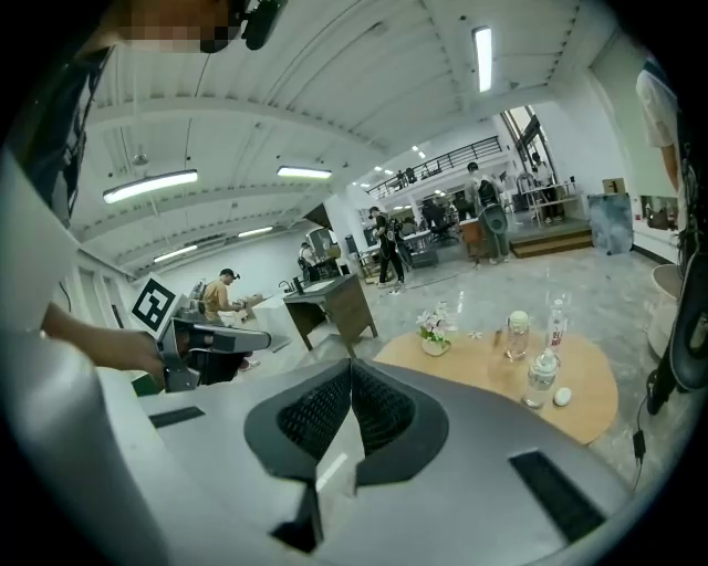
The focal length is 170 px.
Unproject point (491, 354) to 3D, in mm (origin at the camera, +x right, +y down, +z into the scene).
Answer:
(554, 300, 529)

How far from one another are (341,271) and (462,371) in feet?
14.49

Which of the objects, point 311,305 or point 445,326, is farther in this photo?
point 311,305

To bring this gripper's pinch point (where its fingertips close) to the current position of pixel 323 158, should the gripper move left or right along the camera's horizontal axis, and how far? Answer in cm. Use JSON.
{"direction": "left", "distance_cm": 59.1}

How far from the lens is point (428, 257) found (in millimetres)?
3549

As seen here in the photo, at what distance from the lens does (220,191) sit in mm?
2348

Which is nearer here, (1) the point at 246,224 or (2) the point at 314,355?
(2) the point at 314,355

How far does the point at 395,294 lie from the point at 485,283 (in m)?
1.38

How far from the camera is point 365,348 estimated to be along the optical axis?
1637 mm

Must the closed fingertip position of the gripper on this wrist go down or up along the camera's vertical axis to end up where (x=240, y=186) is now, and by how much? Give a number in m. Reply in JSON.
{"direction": "up", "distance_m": 1.829}

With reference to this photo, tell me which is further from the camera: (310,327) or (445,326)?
(310,327)

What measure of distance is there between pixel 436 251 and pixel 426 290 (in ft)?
4.78

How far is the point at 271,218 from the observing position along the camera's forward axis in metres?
4.69

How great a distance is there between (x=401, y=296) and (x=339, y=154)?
9.745 ft

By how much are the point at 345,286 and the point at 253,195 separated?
9.510 feet

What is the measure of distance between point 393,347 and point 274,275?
5.41m

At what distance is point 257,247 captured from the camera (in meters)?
5.08

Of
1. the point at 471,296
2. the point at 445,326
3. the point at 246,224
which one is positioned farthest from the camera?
the point at 246,224

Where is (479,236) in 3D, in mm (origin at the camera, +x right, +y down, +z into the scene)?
(2280, -801, 2573)

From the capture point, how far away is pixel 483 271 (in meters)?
2.24

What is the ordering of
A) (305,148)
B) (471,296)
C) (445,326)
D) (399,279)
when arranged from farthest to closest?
1. (399,279)
2. (305,148)
3. (471,296)
4. (445,326)

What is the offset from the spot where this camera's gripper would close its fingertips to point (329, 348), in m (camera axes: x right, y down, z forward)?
(-0.285, 0.756, 1.766)

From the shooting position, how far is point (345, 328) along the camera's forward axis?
145.9cm

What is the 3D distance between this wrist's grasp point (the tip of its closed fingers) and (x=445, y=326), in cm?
64.9

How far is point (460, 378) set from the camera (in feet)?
1.65

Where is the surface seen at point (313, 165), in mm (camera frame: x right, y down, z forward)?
(-819, -2334, 2963)

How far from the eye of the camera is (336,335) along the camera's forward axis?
6.991ft
